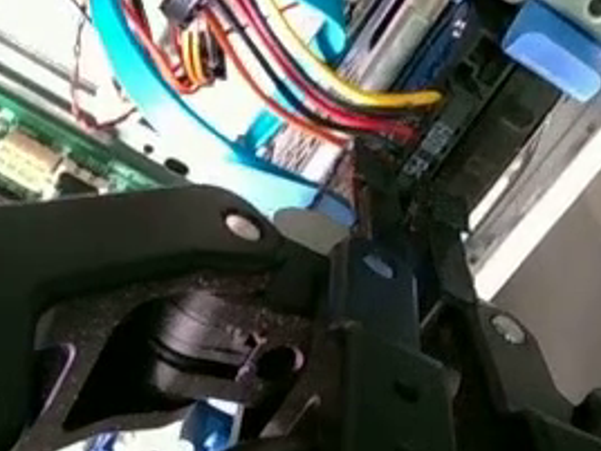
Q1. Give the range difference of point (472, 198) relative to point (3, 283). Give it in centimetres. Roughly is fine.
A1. Approx. 8 cm.

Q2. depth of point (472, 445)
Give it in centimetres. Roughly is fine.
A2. Approx. 11 cm.

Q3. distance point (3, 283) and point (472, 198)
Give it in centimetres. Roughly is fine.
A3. Approx. 10 cm.

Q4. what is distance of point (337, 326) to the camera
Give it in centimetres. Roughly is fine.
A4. Approx. 10 cm.

